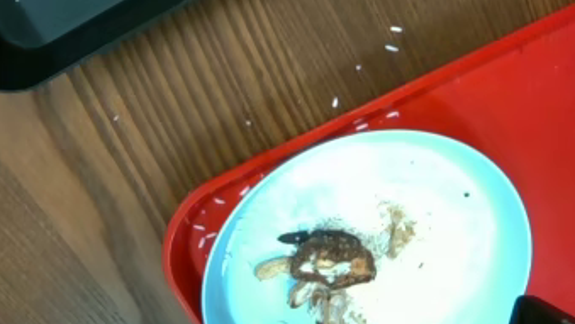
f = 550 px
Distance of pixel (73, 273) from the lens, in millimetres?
Somewhere near 297 mm.
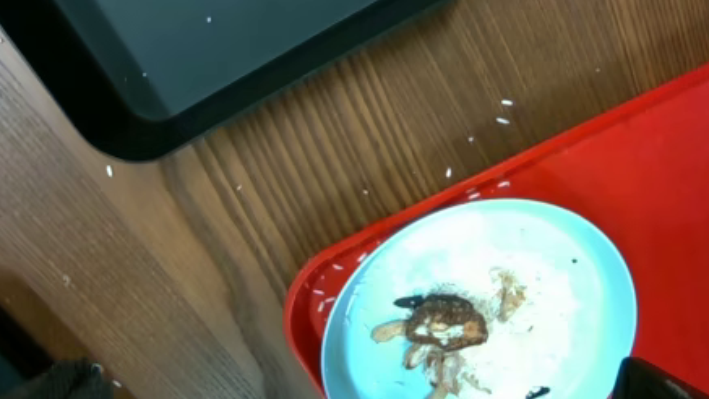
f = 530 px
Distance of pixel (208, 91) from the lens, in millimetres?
Somewhere near 254 mm.
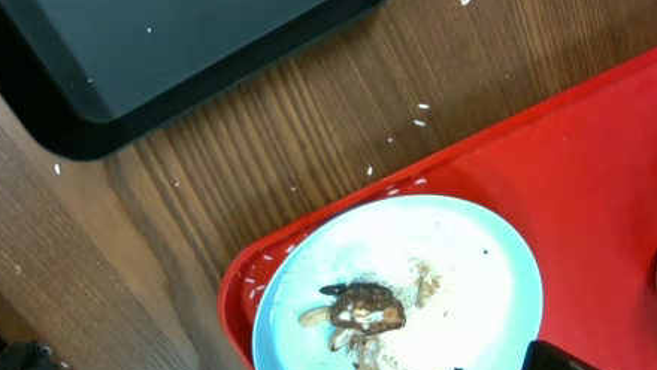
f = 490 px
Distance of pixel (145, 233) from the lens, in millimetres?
Somewhere near 273 mm.
